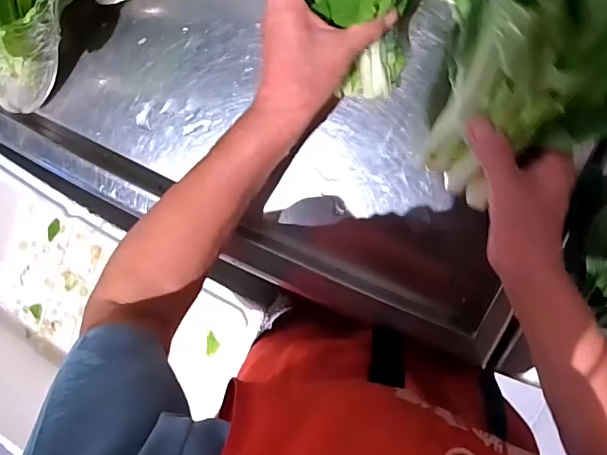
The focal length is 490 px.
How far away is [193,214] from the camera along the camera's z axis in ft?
1.16

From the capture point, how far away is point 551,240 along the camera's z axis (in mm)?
304

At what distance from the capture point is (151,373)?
28.8 cm

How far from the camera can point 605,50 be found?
23.7 centimetres

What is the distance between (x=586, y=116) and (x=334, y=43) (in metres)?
0.18

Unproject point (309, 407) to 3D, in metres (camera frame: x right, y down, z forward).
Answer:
(0.001, 0.099, 0.262)

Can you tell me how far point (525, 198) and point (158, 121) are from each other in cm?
36.3

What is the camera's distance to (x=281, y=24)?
33.6 centimetres

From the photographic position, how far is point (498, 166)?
304 millimetres

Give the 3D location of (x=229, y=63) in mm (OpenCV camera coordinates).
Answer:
(-78, -162, 472)

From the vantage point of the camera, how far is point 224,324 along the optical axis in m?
0.60

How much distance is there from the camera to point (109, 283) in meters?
0.34

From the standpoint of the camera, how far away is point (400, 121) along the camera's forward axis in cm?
46.7

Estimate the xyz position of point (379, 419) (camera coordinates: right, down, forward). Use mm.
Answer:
(39, 107, 257)
